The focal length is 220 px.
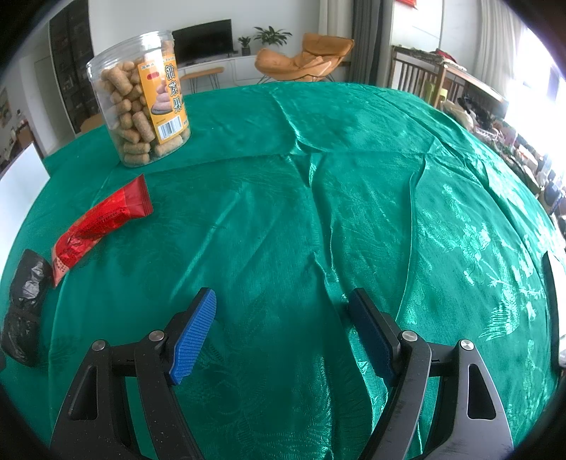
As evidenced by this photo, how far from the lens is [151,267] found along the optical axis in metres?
0.135

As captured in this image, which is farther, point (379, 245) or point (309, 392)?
point (379, 245)

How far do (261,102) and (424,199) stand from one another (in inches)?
11.85

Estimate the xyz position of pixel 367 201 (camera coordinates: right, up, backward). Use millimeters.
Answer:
(73, 27, -172)

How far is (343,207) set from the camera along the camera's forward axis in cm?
16.7

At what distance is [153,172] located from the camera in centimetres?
20.7

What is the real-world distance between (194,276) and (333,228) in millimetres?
101

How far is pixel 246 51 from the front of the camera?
6.779 ft

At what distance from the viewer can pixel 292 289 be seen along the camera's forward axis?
12.6 centimetres

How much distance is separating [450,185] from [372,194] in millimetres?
121

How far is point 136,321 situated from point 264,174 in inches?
6.28

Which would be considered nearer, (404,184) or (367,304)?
(367,304)

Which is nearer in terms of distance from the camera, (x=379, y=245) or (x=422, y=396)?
(x=422, y=396)

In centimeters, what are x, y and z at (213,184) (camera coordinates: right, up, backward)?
(-6.1, 4.4, -18.7)

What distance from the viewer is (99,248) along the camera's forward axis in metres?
0.144

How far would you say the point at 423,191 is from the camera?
0.182 m

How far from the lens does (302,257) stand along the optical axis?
14.0 centimetres

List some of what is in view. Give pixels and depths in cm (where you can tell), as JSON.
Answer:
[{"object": "red packet", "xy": [102, 223], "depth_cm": 13.9}, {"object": "roll", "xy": [24, 311]}]
